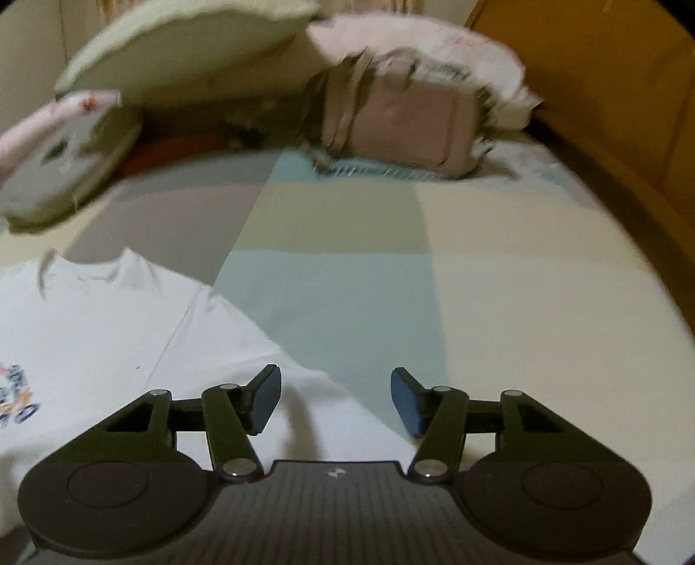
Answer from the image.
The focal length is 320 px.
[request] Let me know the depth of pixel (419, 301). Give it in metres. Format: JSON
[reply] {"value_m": 0.233}
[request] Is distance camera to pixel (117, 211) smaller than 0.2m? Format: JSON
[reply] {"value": false}
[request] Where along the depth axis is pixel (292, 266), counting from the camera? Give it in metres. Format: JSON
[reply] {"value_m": 0.262}
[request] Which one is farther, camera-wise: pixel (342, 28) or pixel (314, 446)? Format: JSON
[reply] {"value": "pixel (342, 28)"}
